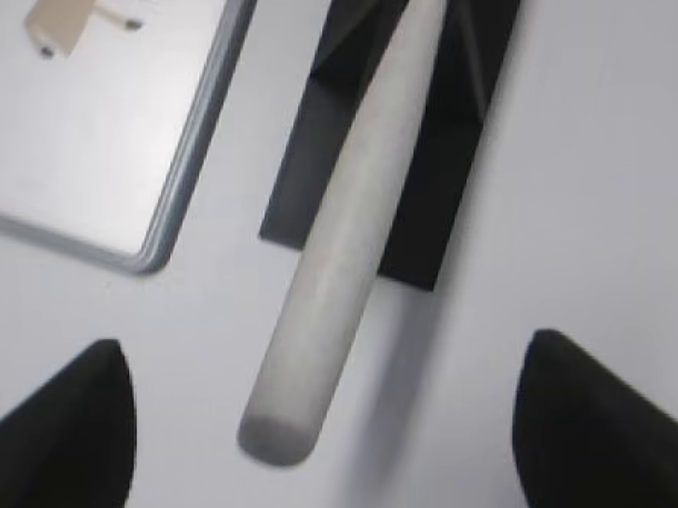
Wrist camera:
how much distance between gripper fingers and the black stand @ x=464, y=53
(in cm) Roughly is fine. Spell it out. sixteen centimetres
